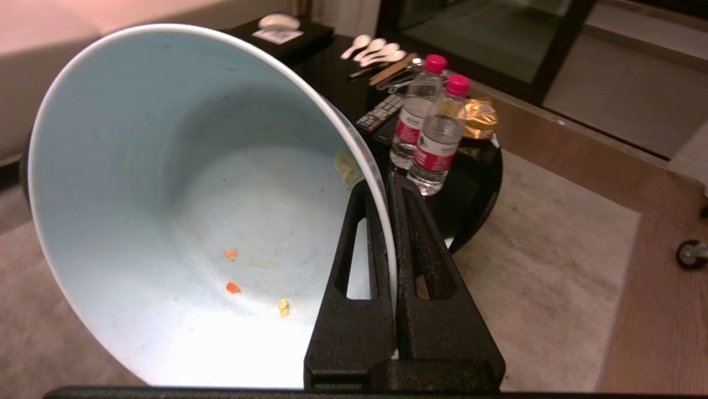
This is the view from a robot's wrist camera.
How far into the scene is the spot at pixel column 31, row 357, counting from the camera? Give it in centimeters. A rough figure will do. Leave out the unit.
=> 78
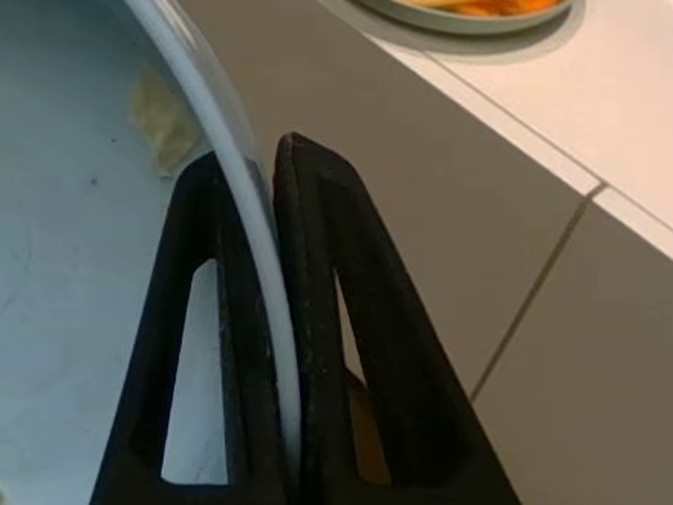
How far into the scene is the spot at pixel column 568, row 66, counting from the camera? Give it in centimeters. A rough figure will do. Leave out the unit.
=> 66
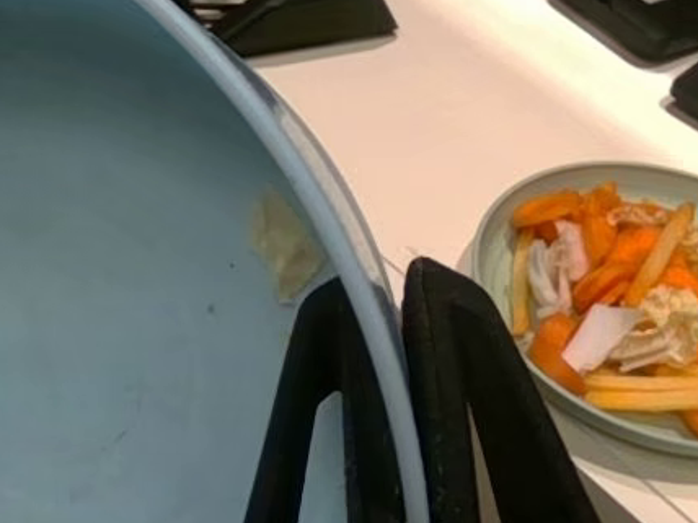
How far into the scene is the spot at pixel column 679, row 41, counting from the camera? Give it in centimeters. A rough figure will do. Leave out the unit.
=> 72
